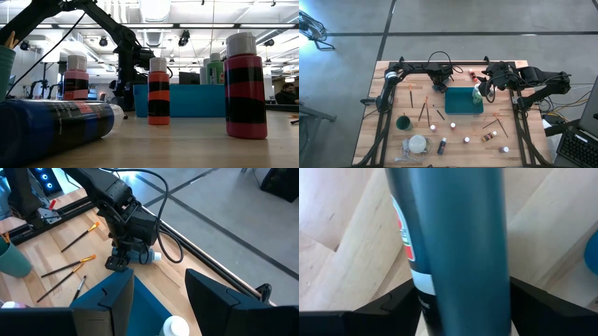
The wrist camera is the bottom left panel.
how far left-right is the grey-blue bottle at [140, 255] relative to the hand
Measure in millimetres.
I need to move sideways to line up with the grey-blue bottle at [140, 255], and the move is 38 mm to the left.

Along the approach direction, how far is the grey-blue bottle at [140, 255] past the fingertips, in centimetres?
Only counting the approach direction, the grey-blue bottle at [140, 255] is forward of the fingertip plane by 33.4 cm.

